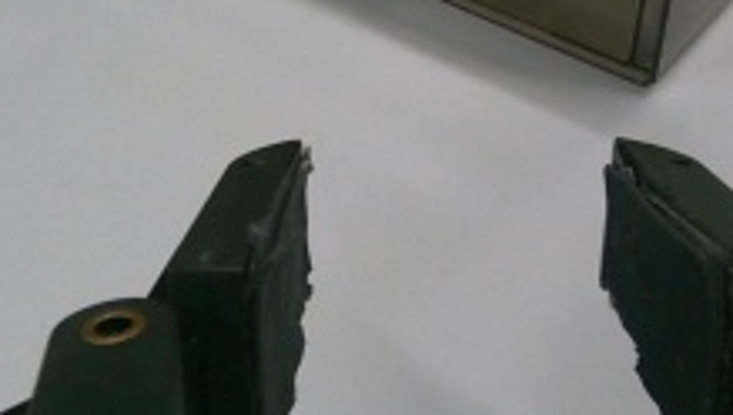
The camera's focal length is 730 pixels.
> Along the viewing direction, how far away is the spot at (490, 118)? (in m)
It's 0.205 metres away.
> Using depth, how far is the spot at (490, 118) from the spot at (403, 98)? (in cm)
Straight line: 2.7 centimetres.
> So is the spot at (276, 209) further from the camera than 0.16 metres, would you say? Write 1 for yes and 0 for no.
0
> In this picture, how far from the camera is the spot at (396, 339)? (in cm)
About 16.8 centimetres.
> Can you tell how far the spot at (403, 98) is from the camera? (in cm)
21.6 centimetres or so.
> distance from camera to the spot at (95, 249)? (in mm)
It's roughly 197 millimetres from the lens.
